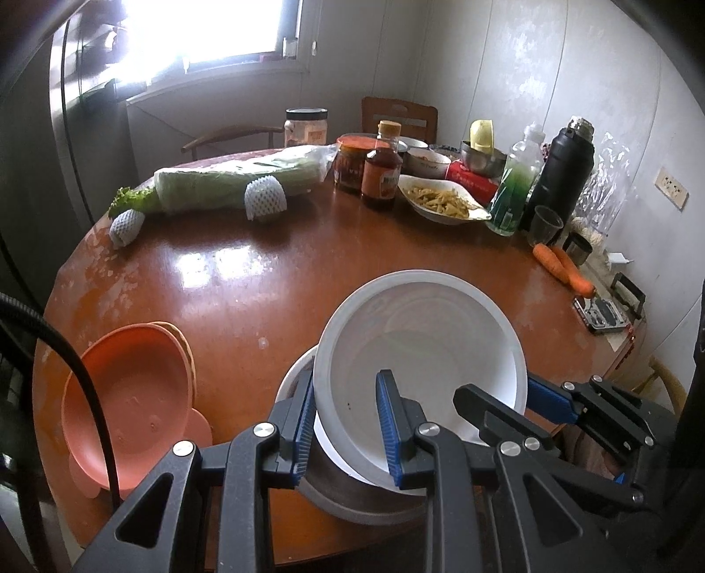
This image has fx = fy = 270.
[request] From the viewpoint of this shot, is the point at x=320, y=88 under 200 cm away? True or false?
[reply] True.
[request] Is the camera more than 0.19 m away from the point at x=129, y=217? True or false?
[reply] True.
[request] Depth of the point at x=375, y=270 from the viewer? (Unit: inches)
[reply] Roughly 13.1 in.
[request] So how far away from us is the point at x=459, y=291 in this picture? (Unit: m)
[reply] Roughly 0.135 m.
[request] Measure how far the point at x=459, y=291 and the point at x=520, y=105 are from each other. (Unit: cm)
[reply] Roughly 109.6 cm.
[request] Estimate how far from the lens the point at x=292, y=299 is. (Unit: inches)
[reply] Roughly 11.4 in.
